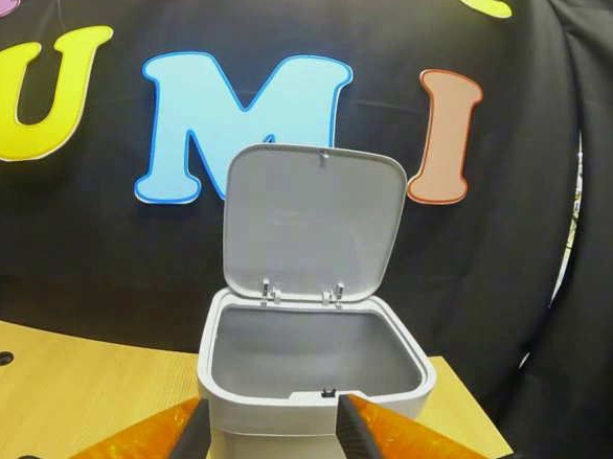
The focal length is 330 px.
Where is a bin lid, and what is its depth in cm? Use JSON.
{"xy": [314, 199], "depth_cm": 33.3}
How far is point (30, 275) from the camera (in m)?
0.58
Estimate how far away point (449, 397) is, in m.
0.55
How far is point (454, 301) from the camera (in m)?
0.65
